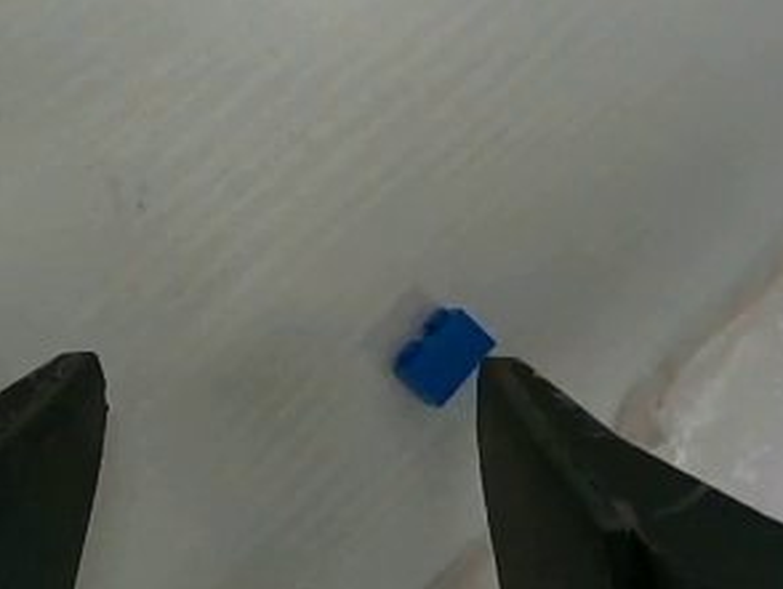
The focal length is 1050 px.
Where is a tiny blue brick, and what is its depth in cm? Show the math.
Position in the image: (435, 363)
Opposite edges: (408, 387), (476, 319)
Size in pixels = sqrt((476 - 408)^2 + (387 - 319)^2) = 96 px
True size: about 1.7 cm
Depth = focal length * true size / size in pixels = 1050 * 1.7 / 96 = 18.6 cm
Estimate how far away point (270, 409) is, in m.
0.19
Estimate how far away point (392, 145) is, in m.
0.20
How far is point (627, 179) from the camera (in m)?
0.20
